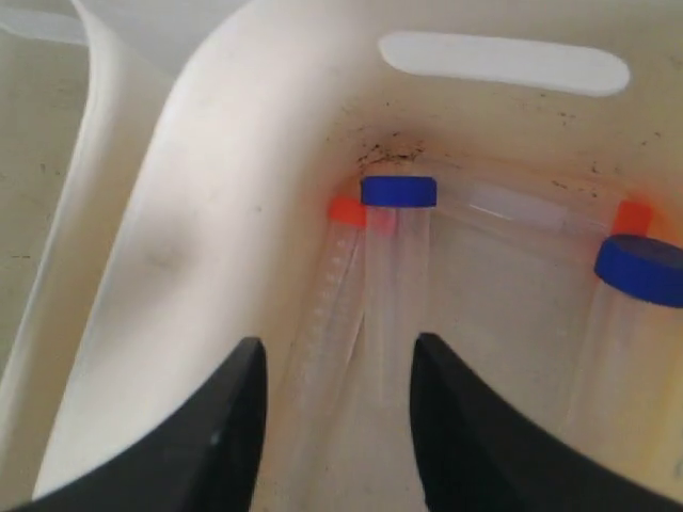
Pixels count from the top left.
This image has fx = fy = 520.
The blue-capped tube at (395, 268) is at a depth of 267 mm.
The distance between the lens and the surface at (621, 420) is 222 mm.
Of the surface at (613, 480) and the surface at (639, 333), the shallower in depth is the surface at (613, 480).
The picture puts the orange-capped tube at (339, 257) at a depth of 278 mm.
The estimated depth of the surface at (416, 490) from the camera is 244 mm.
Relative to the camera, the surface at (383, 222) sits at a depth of 273 mm.
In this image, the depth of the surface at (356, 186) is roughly 277 mm.
